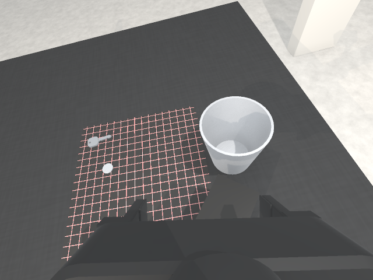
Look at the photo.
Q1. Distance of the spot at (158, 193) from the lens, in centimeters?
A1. I'd estimate 30.6 cm.

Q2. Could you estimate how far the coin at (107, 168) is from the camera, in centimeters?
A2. It's 33.8 cm away.

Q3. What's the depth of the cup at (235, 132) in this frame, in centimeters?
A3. It's roughly 31.5 cm from the lens.

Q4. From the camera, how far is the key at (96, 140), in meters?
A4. 0.369 m or so.

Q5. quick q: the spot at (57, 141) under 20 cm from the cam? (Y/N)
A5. N.

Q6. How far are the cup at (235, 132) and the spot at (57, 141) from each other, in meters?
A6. Estimated: 0.336 m.

